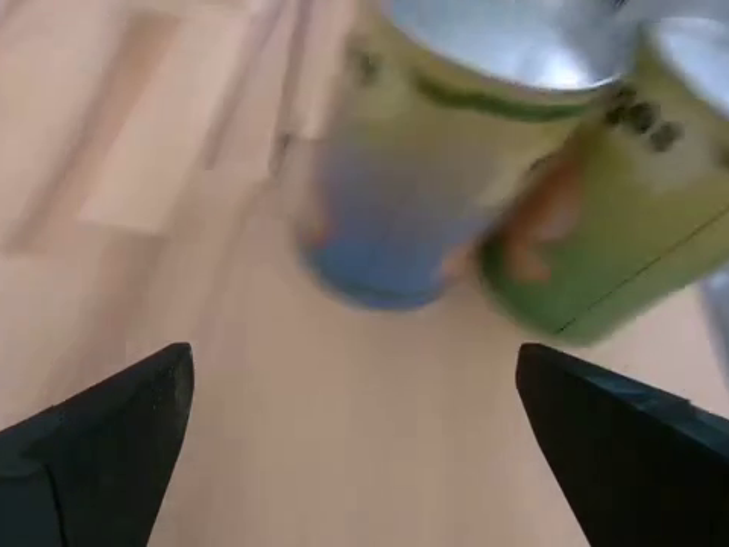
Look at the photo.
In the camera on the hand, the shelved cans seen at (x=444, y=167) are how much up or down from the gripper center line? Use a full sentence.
In the wrist camera image, the vertical offset of the shelved cans seen at (x=444, y=167) from the gripper's pointing line is 1.5 inches up.
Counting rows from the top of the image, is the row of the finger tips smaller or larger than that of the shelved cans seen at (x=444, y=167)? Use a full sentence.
The row number is larger for the finger tips.
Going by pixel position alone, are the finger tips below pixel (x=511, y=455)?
No.
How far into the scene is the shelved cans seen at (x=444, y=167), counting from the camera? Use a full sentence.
Along the camera's viewing axis, the shelved cans seen at (x=444, y=167) are 4.8 inches out.
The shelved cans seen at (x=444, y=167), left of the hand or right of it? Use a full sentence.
To line up with the shelved cans seen at (x=444, y=167), the gripper must shift right.
